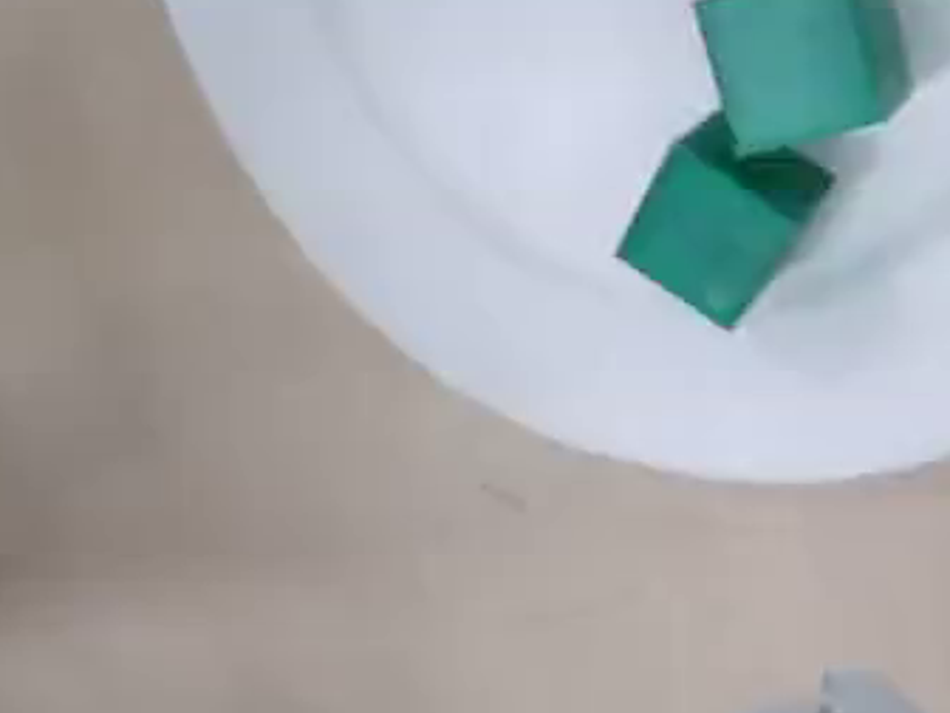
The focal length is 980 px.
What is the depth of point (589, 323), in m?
0.190
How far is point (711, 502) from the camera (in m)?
0.203
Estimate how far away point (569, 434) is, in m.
0.202
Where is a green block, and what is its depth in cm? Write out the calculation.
Pixel: (804, 41)
Endpoints: (716, 76), (898, 25)
Size in the image = sqrt((898 - 716)**2 + (76 - 25)**2) = 189 px
Real size ~ 2.7 cm
Distance = focal length * real size / size in the image = 980 * 2.7 / 189 = 14.0 cm
